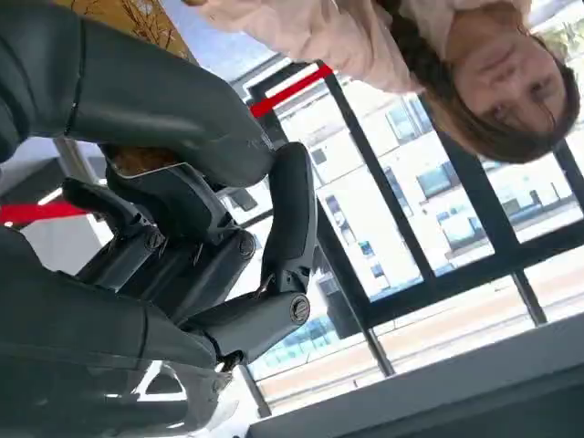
[request] Find the depth of the surface at (531, 316).
[a] 5.99 meters [b] 3.15 meters
[reply] b
[request] Need depth of the surface at (376, 277) from the camera.
[a] 6.59 meters [b] 1.72 meters [c] 3.36 meters [d] 12.90 meters
[reply] c
[request] Depth of the surface at (572, 401) from the viewer?
[a] 2.59 meters [b] 4.67 meters [c] 0.80 meters [d] 1.43 meters
[reply] a
